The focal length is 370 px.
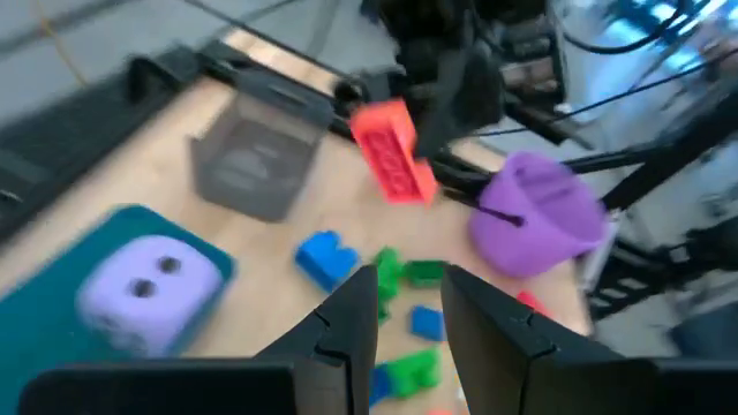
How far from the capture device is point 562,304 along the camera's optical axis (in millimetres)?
593

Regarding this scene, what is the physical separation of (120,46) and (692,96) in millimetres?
5486

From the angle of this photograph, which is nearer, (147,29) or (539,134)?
(539,134)

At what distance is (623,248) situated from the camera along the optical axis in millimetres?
742

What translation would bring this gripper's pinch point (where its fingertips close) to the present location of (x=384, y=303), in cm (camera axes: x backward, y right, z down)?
(-34.7, 0.5, 9.3)

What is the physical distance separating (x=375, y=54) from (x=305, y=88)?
2.237 m

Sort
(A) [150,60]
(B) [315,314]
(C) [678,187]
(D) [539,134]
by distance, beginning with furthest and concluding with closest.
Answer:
(C) [678,187] > (D) [539,134] > (A) [150,60] > (B) [315,314]

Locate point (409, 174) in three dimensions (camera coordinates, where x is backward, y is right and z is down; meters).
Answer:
(-0.240, 0.024, -0.024)

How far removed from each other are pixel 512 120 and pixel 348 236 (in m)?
0.579

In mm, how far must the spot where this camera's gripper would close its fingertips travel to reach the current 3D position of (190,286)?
260

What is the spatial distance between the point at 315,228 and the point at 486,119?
0.294m

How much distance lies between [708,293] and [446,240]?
4.616ft

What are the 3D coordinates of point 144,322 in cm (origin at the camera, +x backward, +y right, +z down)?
(-28.4, -17.4, 8.5)

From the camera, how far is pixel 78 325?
0.329 meters

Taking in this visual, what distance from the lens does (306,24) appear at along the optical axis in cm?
260.9

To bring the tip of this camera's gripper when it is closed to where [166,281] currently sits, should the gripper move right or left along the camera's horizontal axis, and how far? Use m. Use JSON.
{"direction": "left", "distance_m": 0.178}

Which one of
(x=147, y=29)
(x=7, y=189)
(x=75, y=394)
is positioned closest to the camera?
(x=75, y=394)

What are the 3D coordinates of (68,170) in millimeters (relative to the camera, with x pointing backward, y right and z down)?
(-400, -329, -45)

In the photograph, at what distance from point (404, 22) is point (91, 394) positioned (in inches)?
11.66

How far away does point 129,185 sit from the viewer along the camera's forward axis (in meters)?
0.432

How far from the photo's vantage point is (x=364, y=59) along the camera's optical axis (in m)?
2.608

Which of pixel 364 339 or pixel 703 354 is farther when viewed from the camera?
pixel 703 354

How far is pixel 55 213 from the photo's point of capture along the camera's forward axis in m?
0.381

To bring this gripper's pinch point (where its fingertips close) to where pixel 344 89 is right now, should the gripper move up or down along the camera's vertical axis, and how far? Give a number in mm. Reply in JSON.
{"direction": "up", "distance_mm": 126}

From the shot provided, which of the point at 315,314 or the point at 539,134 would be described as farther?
the point at 539,134

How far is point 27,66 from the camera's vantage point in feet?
4.924

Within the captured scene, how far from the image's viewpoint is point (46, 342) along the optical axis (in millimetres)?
312
